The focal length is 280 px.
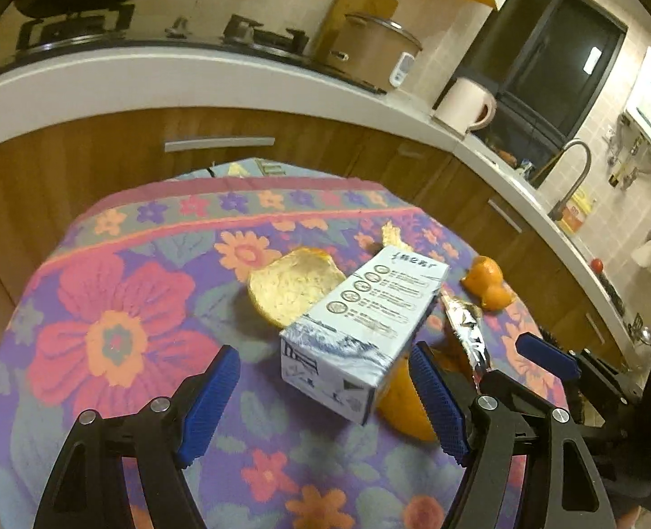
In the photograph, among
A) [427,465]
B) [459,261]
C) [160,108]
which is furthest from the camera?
[459,261]

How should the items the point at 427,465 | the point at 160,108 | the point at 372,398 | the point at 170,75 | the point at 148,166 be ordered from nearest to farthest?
the point at 372,398, the point at 427,465, the point at 170,75, the point at 160,108, the point at 148,166

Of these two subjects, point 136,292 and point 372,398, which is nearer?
point 372,398

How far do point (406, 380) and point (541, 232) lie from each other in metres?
0.80

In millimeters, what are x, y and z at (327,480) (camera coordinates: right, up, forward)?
(1, -116, 116)

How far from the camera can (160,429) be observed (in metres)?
0.06

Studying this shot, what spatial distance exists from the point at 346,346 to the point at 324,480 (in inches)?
3.08

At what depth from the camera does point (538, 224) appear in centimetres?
64.7

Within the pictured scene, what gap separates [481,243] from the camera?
2.646ft

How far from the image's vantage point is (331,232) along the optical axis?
26.8 cm

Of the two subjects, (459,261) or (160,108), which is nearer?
(160,108)

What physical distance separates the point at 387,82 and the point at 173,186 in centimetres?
78.5

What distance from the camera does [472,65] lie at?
1.07 metres

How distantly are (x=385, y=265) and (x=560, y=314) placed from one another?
0.87 metres

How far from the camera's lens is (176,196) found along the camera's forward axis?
21.6cm

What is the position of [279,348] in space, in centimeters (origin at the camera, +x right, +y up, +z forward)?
(-2.8, -5.1, 16.4)

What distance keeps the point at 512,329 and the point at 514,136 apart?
128.8cm

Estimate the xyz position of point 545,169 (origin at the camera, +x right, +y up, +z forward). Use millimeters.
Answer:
(1064, 478, 975)

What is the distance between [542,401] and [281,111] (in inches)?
14.73

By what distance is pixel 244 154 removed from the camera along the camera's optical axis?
1.046ft

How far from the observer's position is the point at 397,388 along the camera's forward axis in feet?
0.49

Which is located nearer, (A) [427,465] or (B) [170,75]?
(A) [427,465]

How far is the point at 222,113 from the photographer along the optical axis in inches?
10.00
